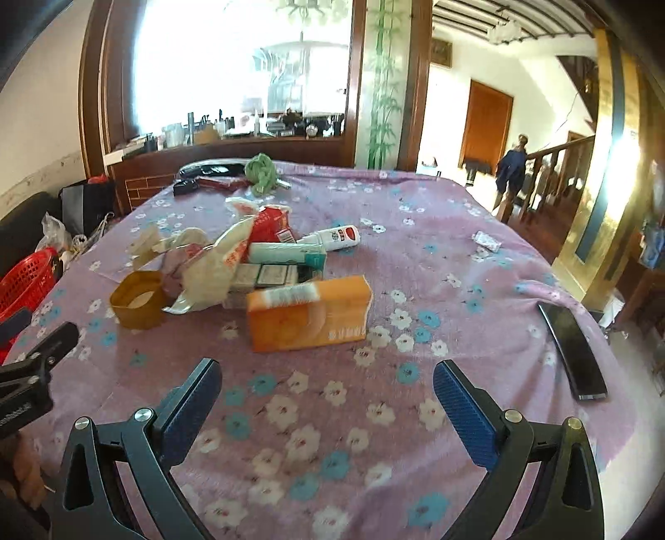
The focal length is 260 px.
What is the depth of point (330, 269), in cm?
31.1
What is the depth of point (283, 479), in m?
0.125
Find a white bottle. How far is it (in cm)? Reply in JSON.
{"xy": [335, 238], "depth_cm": 33.7}
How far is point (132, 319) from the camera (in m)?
0.204
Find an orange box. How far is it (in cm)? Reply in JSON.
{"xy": [308, 314], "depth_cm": 20.7}
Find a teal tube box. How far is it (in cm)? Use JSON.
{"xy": [287, 253], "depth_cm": 24.6}
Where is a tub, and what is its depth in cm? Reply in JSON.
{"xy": [139, 298], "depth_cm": 24.1}
